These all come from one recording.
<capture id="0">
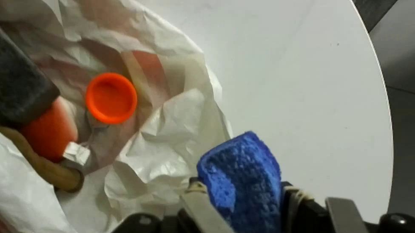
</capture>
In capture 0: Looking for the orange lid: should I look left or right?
left
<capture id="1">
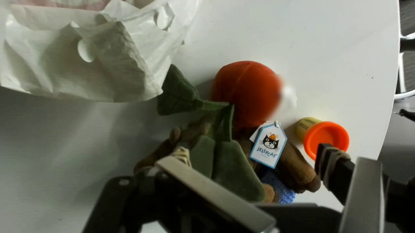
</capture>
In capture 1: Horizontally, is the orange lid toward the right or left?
right
